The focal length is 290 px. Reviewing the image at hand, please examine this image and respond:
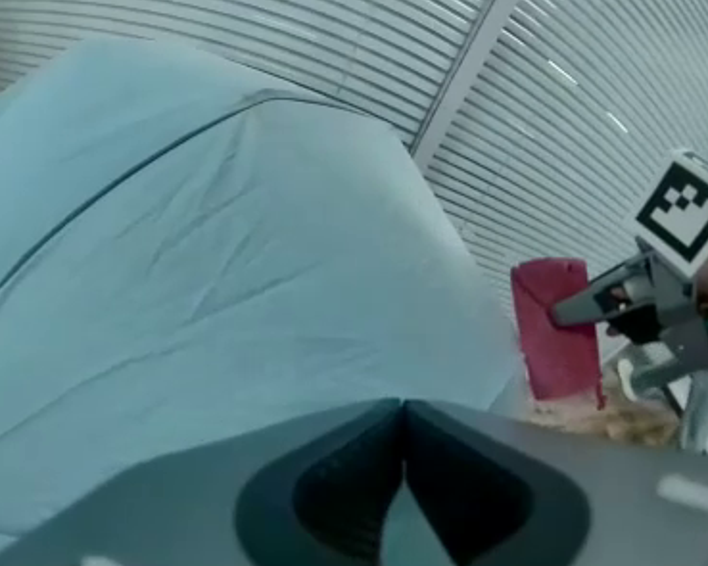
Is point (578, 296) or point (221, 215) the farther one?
point (578, 296)

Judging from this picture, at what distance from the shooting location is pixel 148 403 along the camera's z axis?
0.334 ft

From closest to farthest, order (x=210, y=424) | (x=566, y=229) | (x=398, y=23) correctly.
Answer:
(x=210, y=424) → (x=398, y=23) → (x=566, y=229)

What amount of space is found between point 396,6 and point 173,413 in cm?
53.8

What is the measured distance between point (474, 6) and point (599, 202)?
1.730 ft

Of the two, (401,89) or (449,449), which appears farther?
(401,89)

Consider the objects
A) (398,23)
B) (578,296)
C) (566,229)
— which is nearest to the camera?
(578,296)

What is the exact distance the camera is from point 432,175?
0.517 metres

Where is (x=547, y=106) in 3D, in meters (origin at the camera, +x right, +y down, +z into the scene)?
(0.355, -0.328, 0.407)

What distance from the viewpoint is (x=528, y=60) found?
0.357 metres

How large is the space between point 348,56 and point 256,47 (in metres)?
0.150

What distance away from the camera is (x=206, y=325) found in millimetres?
122

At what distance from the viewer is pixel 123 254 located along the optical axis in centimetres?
11.7

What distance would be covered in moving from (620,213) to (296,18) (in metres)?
0.847

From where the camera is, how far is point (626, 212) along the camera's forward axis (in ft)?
1.791

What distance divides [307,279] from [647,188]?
87.2 centimetres

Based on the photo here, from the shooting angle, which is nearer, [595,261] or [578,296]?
[578,296]

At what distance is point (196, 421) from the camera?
106 millimetres

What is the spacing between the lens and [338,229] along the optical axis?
174mm

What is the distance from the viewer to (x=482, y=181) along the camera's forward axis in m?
0.521

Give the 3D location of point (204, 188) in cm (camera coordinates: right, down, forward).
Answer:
(-8.1, -4.8, 14.3)

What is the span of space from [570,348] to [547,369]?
0.032m

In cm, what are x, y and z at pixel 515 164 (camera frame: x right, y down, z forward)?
(31.8, -23.6, 49.1)
